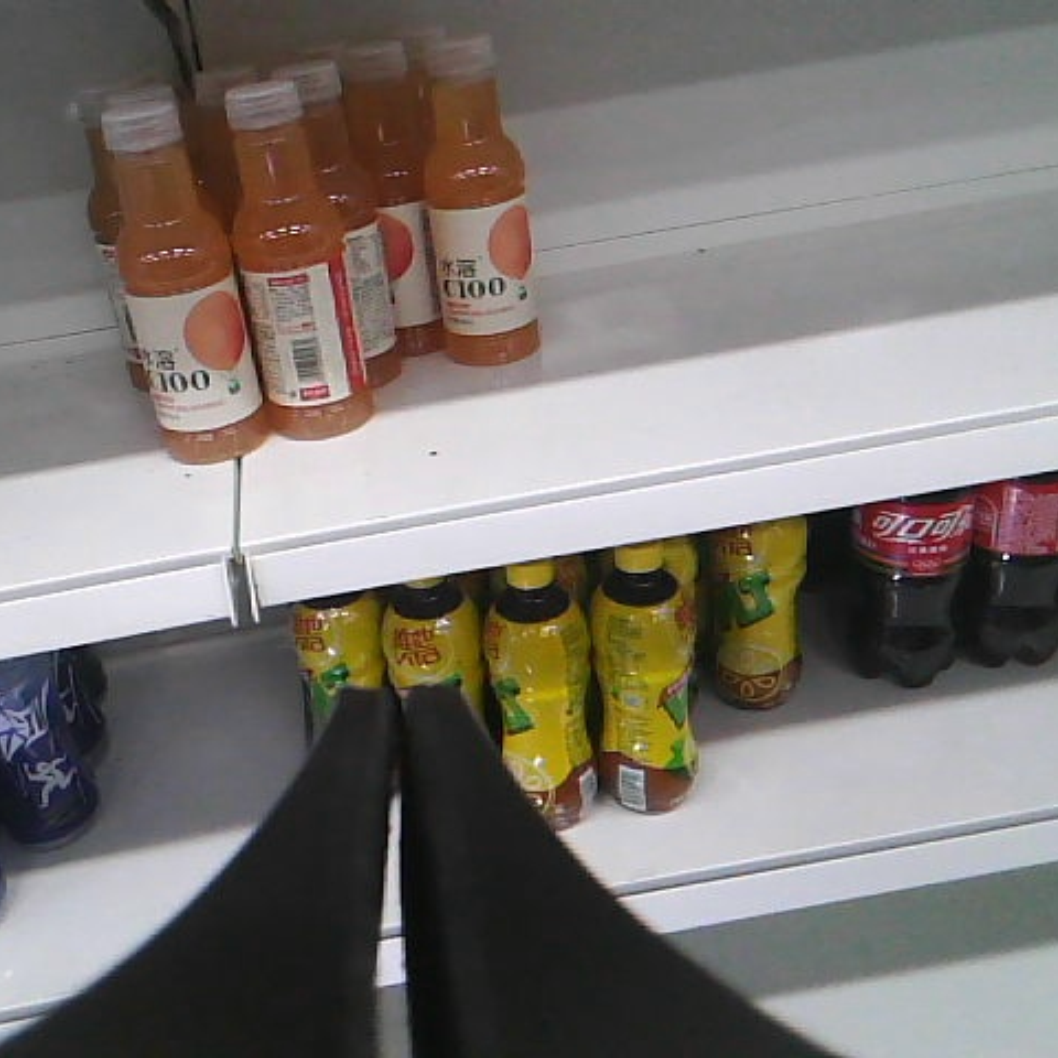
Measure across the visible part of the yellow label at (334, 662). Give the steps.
True size ≈ 5.6 cm
Edge pixels: (301, 668), (381, 655)
Size in pixels = √((381 − 301)² + (668 − 655)²) = 81 px
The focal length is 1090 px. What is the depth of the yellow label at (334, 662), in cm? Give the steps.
Depth = focal length × true size / size in pixels = 1090 × 5.6 / 81 = 75.4 cm
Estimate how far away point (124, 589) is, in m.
0.546
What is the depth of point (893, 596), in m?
0.787
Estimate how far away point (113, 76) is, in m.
0.762
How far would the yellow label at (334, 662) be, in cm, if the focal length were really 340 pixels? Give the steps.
Depth = focal length × true size / size in pixels = 340 × 5.6 / 81 = 23.5 cm
